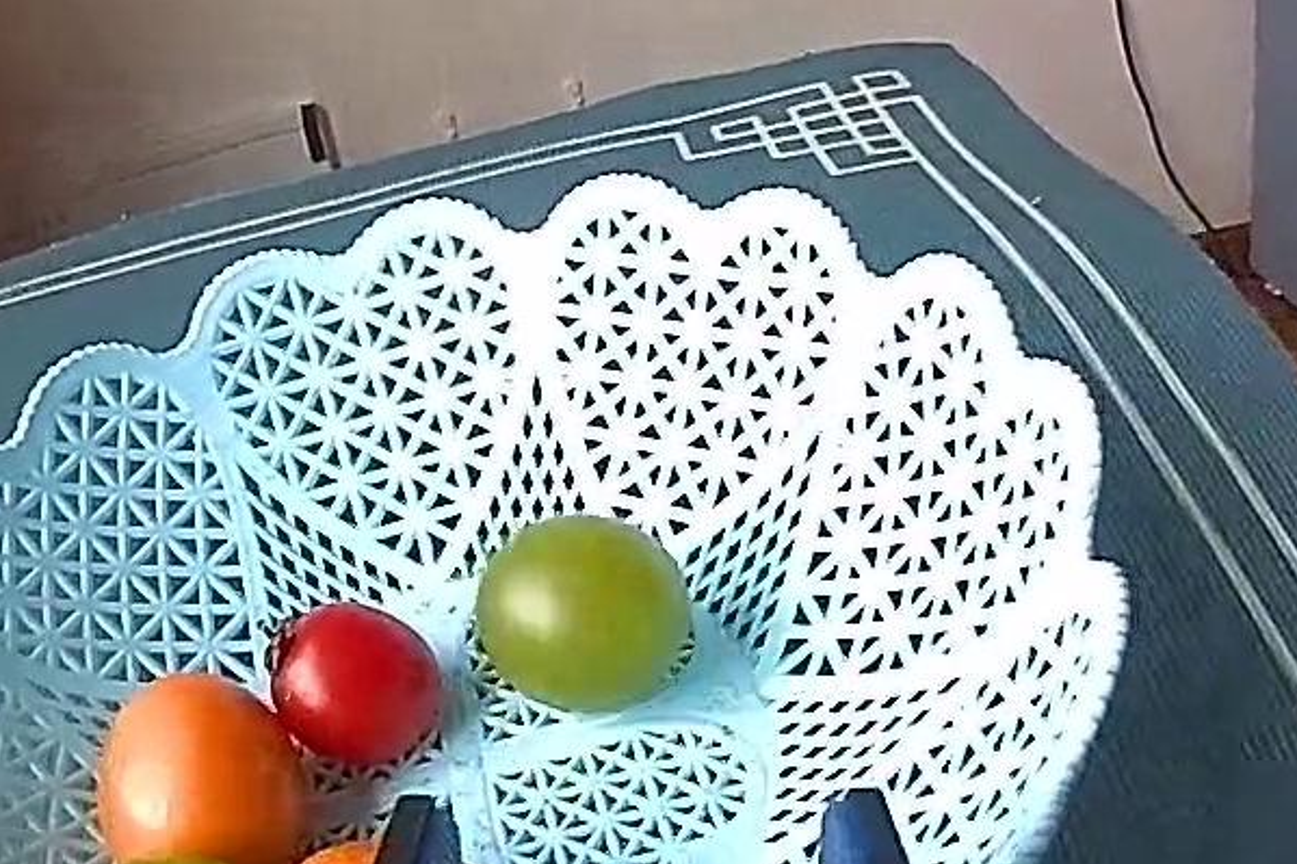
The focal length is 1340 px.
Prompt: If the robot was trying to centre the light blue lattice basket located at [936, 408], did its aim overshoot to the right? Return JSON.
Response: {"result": "no"}

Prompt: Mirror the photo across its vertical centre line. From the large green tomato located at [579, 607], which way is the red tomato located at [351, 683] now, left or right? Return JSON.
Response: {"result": "right"}

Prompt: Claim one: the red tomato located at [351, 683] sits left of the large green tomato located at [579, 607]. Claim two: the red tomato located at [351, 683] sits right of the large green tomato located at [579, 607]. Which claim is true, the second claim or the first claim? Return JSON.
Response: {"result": "the first claim"}

